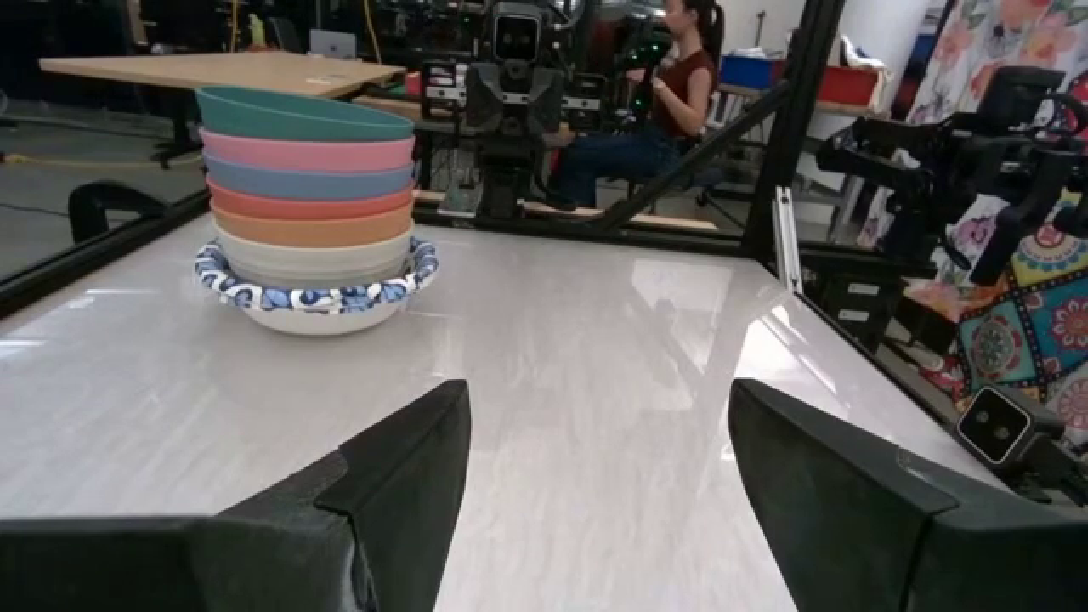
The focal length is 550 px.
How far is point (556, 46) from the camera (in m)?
0.654
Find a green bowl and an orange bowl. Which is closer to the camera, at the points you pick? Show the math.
Green bowl: at (250, 113), depth: about 37.0 cm
Orange bowl: at (364, 230), depth: about 42.5 cm
Comparison: 37.0 < 42.5
Closer: green bowl
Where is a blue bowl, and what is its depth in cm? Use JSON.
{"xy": [247, 179], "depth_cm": 38.8}
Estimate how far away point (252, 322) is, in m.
0.486
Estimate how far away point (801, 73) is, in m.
0.738
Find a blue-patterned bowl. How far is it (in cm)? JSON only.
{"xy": [337, 311], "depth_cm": 42.6}
